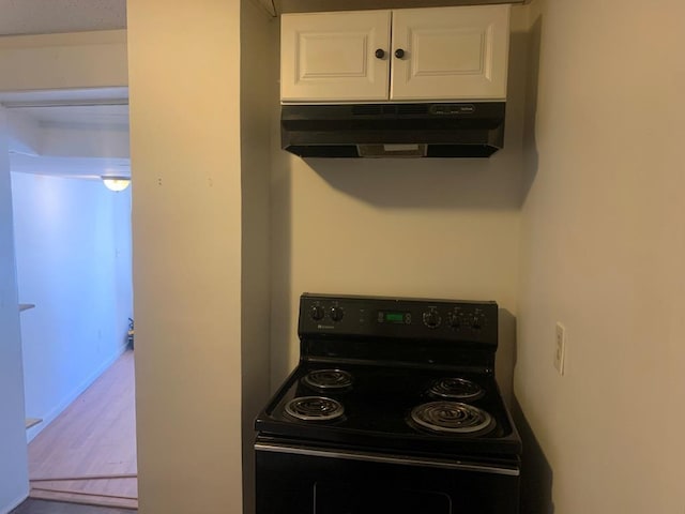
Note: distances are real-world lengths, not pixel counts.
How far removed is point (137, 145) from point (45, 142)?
2.17 m

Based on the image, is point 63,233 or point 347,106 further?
point 63,233

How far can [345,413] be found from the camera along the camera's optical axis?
56.4 inches

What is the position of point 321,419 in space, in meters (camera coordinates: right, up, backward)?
(-0.06, -0.45, -1.38)

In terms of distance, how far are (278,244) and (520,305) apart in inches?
37.5

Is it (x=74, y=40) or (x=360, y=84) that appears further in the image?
(x=74, y=40)

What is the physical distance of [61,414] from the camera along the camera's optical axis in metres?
4.63

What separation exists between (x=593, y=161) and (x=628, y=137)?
179 mm

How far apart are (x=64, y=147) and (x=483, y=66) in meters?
2.99

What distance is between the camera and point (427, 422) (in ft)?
4.45

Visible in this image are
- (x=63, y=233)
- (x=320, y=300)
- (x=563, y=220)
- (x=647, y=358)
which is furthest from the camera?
(x=63, y=233)

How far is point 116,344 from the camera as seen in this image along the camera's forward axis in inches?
256

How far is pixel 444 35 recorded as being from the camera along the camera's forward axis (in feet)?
4.98

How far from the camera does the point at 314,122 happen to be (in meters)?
1.59

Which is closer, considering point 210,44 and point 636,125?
point 636,125

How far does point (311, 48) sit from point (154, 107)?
57cm

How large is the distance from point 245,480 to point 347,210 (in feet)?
3.46

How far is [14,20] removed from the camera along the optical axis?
2.01 meters

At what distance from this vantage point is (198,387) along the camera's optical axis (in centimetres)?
171

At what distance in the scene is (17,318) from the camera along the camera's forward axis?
8.98ft

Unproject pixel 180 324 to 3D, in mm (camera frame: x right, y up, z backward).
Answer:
(-562, -235, -1708)

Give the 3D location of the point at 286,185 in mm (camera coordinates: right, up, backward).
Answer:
(-224, 283, -1961)

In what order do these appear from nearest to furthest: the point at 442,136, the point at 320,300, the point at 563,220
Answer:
the point at 563,220 < the point at 442,136 < the point at 320,300
